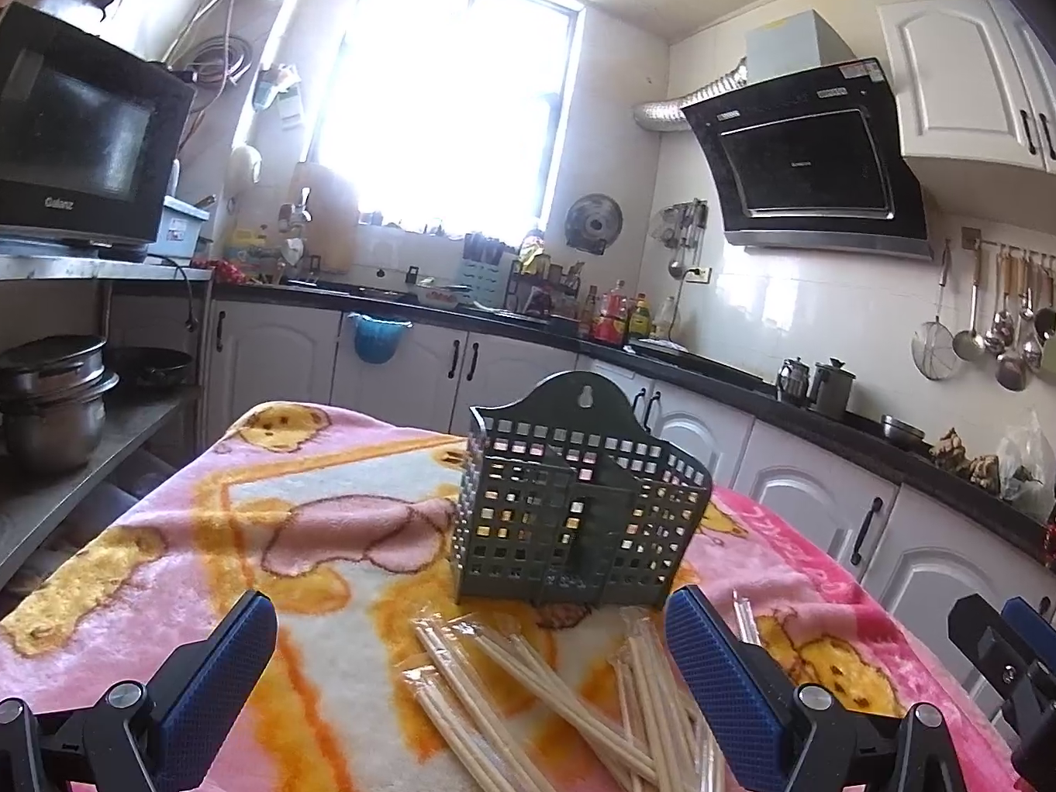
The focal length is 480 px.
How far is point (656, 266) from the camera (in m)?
2.00
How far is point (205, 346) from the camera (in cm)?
127.0
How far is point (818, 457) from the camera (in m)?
0.73
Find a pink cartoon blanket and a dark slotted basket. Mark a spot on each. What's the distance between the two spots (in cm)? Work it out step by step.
Pink cartoon blanket: pixel (333, 790), depth ≈ 16.3 cm
Dark slotted basket: pixel (578, 507), depth ≈ 32.4 cm
Gap in the image plane ≈ 17.3 cm
Depth gap = 32.4 - 16.3 = 16.1 cm
Distance = sqrt(gap in the image plane^2 + depth gap^2) = sqrt(17.3^2 + 16.1^2) = 23.6 cm
